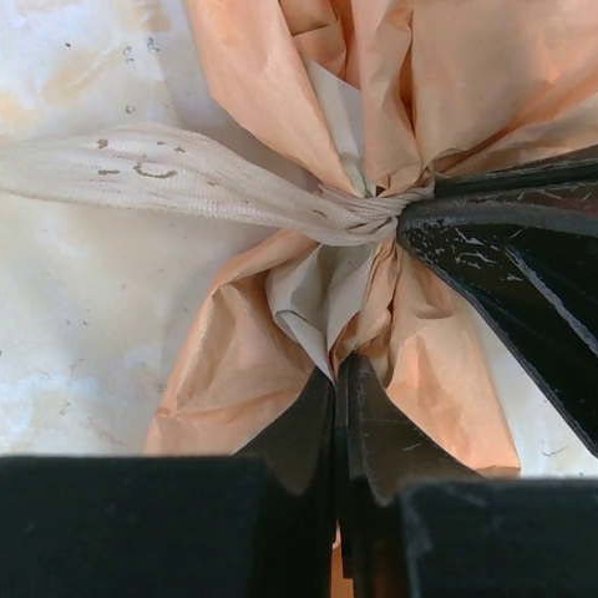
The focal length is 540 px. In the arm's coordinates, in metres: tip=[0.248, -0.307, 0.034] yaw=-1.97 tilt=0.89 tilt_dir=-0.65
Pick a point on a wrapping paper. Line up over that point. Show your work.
Wrapping paper: at (396, 92)
Going straight down, the gripper lands at: (325, 358)
Offset right in the image ≈ 0.006 m
Offset up in the image ≈ 0.069 m
Image right, in the arm's axes = (cos(yaw), sin(yaw)) = (cos(-1.97), sin(-1.97)) = (-0.389, -0.921)
Image up, in the arm's axes = (-sin(yaw), cos(yaw)) = (0.921, -0.389)
Move = offset right · image right + offset up · image up = 0.006 · (-0.389, -0.921) + 0.069 · (0.921, -0.389) = (0.061, -0.032) m
New position = tip + move = (0.248, -0.307) + (0.061, -0.032) = (0.309, -0.339) m
Distance to move = √(0.061² + (-0.032)²) = 0.069 m
Lined up before moving (within 0.02 m)? 0.069 ≥ 0.02, so no
